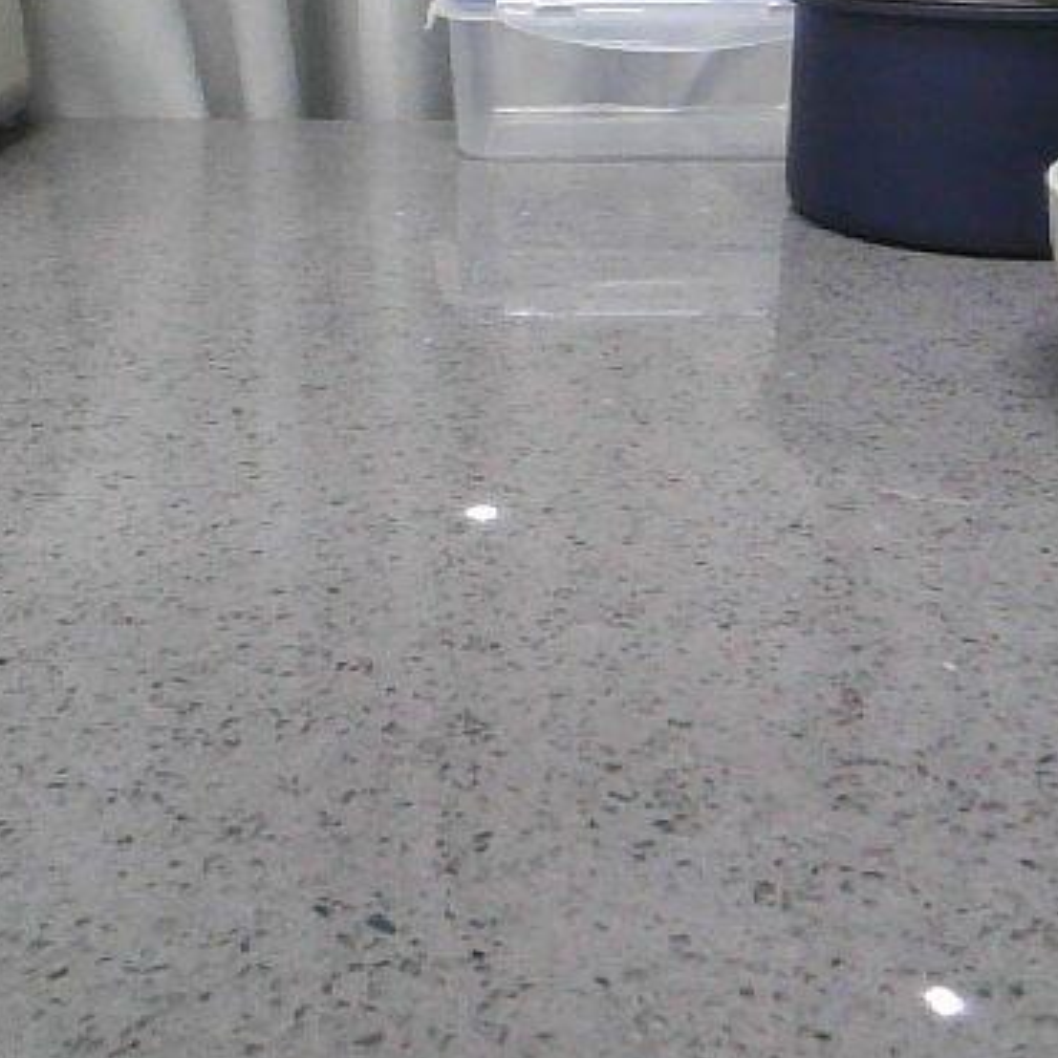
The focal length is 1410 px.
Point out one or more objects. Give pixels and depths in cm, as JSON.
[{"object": "clear plastic food container", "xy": [491, 15], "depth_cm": 61.9}]
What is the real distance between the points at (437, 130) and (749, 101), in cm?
17.4
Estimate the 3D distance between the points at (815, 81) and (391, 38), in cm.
31.5
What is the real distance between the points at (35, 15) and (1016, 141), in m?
0.511
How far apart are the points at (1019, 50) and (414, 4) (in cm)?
38.7
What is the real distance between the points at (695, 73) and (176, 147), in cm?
28.5
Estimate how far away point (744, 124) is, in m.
0.766
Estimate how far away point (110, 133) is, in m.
0.750
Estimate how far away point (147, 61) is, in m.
0.736
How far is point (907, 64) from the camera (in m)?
0.485
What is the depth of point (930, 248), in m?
0.501
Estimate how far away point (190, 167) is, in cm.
76.2
